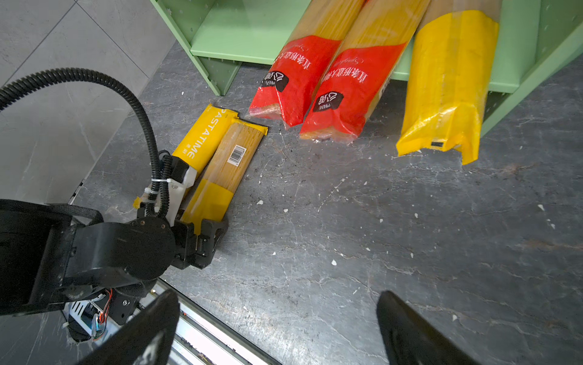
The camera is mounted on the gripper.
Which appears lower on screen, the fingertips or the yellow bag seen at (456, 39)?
the fingertips
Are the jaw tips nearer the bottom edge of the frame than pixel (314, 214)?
yes
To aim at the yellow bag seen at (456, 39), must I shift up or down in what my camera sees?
up
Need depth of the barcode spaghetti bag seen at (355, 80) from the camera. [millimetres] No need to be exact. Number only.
224
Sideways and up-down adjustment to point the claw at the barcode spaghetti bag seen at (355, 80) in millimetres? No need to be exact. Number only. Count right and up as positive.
(80, 81)
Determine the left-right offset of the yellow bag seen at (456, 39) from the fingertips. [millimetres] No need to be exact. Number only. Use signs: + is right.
179
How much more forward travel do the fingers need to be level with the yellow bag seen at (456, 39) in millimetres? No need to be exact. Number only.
188
